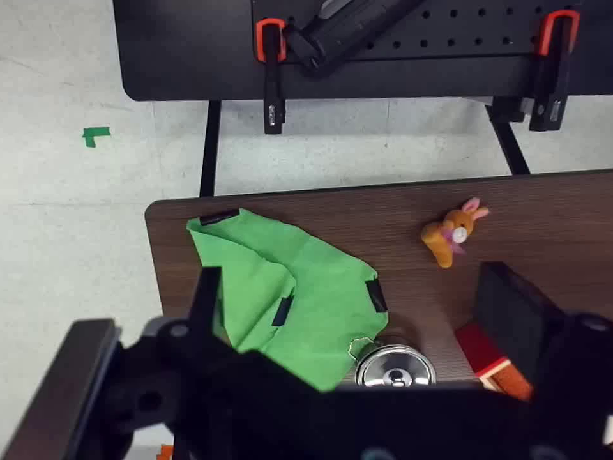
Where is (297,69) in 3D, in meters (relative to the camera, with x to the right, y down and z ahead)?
(-0.011, -0.183, 0.536)

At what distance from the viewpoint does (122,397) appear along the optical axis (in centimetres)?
10.4

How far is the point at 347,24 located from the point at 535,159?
976mm

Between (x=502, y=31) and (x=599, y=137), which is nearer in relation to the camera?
(x=502, y=31)

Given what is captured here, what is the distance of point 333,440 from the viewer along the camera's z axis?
0.072 meters

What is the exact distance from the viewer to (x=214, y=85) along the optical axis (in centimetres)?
55.3

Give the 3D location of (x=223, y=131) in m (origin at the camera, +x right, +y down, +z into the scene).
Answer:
(-0.219, -0.260, 1.224)

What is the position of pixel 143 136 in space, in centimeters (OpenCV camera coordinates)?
(-43.9, -25.3, 123.8)

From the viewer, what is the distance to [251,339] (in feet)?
1.927

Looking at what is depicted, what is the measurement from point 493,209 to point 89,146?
3.569 feet

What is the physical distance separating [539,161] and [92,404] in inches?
54.02

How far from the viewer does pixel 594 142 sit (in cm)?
126.2

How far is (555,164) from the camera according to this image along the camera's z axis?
1.280 metres

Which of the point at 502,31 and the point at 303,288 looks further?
the point at 303,288

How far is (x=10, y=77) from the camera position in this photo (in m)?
1.190

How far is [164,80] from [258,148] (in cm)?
69.0

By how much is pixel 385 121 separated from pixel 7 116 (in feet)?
3.331

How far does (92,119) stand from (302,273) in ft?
3.034

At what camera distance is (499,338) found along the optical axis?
0.499ft

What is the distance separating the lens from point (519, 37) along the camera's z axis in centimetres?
50.5

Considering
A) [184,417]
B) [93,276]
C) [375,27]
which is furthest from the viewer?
[93,276]

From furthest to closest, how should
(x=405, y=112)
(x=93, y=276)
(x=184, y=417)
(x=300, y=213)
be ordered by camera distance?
(x=93, y=276), (x=405, y=112), (x=300, y=213), (x=184, y=417)

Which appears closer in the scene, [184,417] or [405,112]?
[184,417]
